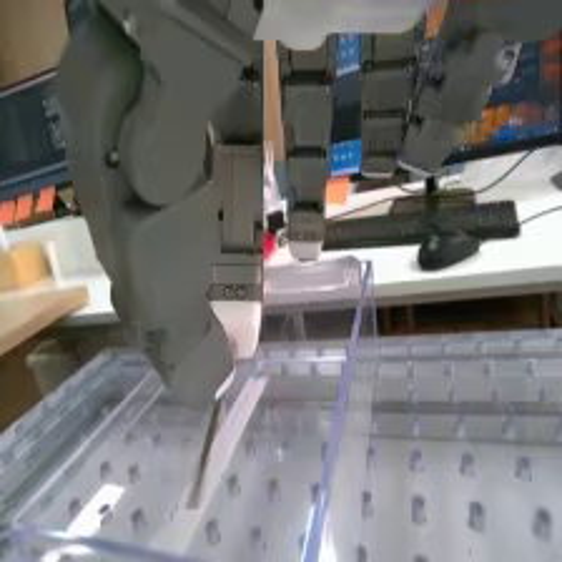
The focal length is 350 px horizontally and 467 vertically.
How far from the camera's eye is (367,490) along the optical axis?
0.567 ft

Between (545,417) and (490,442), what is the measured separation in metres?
0.036

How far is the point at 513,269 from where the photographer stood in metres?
0.495

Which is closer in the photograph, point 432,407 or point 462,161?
point 432,407

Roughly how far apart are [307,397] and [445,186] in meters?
0.910

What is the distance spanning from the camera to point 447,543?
143 millimetres

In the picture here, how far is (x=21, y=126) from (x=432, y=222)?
1490 mm

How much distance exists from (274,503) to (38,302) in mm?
824

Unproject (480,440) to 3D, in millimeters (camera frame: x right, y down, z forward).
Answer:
(106, 66, 184)

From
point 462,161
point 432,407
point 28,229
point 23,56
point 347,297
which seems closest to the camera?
point 432,407

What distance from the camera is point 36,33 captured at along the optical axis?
6.574 ft

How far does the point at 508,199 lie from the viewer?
77.4cm

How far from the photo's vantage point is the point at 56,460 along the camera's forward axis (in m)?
0.265

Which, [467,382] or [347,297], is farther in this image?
[347,297]

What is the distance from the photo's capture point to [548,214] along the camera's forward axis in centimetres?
64.1

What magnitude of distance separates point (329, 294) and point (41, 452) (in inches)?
9.69

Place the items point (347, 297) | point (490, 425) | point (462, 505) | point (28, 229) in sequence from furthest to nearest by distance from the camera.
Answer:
1. point (28, 229)
2. point (347, 297)
3. point (490, 425)
4. point (462, 505)

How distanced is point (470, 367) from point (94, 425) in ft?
0.982

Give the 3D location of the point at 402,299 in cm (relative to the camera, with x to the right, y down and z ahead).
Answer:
(19.2, 2.5, 55.8)

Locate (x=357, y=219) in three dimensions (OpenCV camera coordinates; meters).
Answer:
(0.183, -0.114, 0.867)

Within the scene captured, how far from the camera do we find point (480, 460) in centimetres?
17.4

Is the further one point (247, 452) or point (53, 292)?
point (53, 292)

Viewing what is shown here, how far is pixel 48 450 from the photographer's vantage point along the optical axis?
271 millimetres
